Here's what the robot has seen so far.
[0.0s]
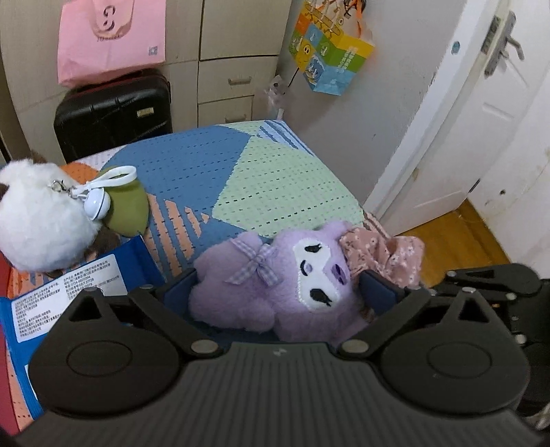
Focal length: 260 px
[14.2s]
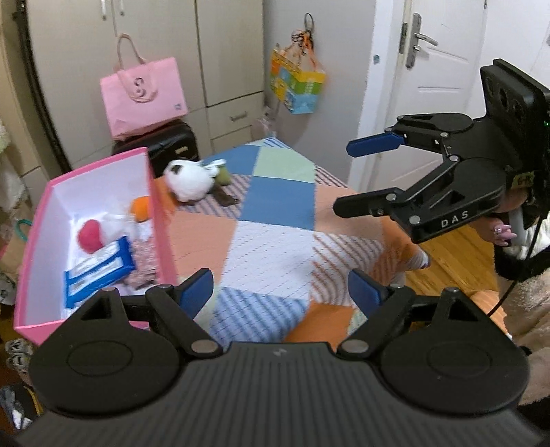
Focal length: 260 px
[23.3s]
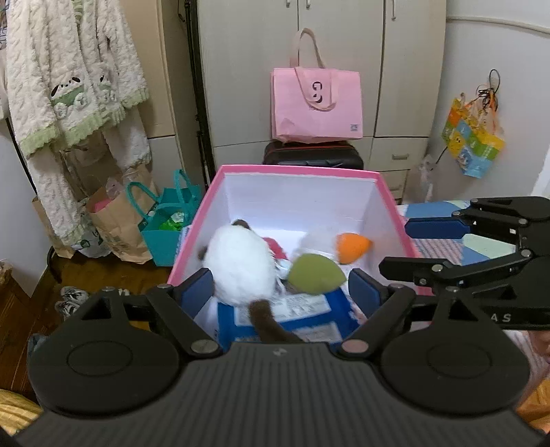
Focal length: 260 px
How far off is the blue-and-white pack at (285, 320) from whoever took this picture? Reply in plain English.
From the look of it, the blue-and-white pack at (285, 320) is 22 cm from the camera.
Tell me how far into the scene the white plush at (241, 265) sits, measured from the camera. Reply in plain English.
The white plush at (241, 265) is at a depth of 22 cm.
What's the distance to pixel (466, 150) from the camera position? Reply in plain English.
From the viewpoint of this photo, pixel (466, 150) is 72 cm away.
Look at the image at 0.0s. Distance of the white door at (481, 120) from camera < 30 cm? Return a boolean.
False
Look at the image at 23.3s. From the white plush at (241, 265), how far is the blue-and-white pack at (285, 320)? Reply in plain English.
The distance of the white plush at (241, 265) from the blue-and-white pack at (285, 320) is about 6 cm.
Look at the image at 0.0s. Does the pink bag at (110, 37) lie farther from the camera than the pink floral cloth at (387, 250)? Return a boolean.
True
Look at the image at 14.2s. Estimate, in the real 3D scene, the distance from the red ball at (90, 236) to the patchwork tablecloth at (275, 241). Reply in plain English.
From the red ball at (90, 236) to the patchwork tablecloth at (275, 241) it is 29 cm.
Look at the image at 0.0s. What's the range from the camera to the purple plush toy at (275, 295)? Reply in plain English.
In camera coordinates, the purple plush toy at (275, 295) has a depth of 11 cm.
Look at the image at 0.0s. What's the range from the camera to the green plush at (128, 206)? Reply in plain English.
Relative to the camera, the green plush at (128, 206) sits at a depth of 14 cm.
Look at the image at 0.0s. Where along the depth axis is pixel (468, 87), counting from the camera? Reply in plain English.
The range from the camera to pixel (468, 87) is 45 cm.
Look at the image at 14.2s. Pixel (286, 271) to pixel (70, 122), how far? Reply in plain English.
The segment joining pixel (286, 271) and pixel (70, 122) has a length of 100 cm.
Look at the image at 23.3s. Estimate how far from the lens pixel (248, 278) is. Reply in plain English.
The range from the camera to pixel (248, 278) is 22 cm.
